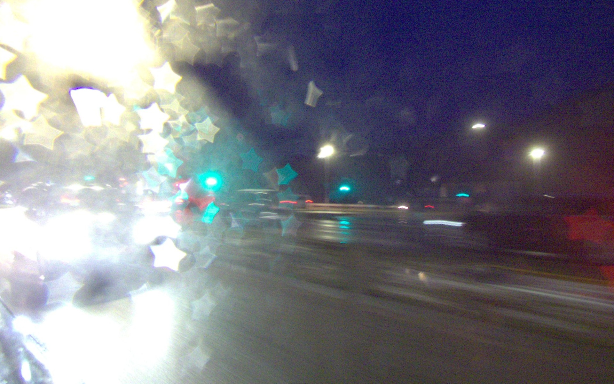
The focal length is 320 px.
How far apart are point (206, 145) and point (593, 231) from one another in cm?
2623

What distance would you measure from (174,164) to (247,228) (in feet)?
13.0

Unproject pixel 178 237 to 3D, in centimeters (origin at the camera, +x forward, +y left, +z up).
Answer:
(1023, 398, -145)

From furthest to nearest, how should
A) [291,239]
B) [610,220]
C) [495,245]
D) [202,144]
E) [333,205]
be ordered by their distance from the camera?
[333,205], [202,144], [291,239], [495,245], [610,220]

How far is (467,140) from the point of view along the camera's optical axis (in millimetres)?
30161

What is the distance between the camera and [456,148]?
30.8m

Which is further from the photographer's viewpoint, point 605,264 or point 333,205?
point 333,205

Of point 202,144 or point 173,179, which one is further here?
point 202,144

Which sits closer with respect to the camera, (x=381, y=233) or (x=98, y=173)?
(x=381, y=233)

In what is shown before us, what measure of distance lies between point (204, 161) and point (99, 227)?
2225 centimetres

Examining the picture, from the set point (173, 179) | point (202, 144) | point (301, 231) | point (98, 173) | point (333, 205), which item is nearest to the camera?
point (173, 179)

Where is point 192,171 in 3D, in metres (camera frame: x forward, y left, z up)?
(27.77, 9.55, 1.65)

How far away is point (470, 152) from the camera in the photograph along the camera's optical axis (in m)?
30.0

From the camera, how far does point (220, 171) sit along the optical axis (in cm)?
2845

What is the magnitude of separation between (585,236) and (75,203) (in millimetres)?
11349

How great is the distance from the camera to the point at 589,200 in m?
6.47

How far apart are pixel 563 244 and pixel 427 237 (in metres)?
4.30

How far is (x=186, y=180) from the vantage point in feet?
90.8

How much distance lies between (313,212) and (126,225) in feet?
49.8

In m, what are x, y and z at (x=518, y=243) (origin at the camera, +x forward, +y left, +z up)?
(7.08, -4.80, -1.13)

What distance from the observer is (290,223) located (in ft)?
47.7

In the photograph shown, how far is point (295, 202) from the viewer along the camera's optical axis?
14009 millimetres

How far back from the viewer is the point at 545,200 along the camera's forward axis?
7.32m
